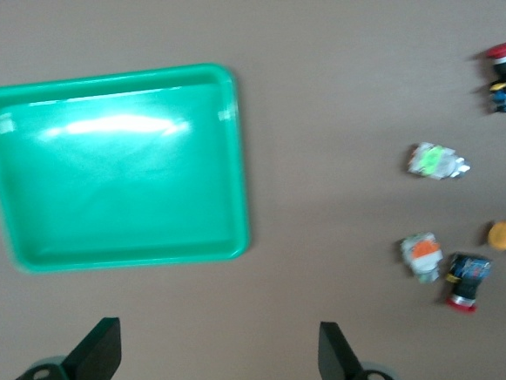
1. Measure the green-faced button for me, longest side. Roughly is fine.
I make the green-faced button about 7 cm.
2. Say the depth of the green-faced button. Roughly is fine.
42 cm.
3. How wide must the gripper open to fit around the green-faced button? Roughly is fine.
Close to 4 cm.
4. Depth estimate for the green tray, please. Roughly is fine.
Roughly 46 cm from the viewpoint.
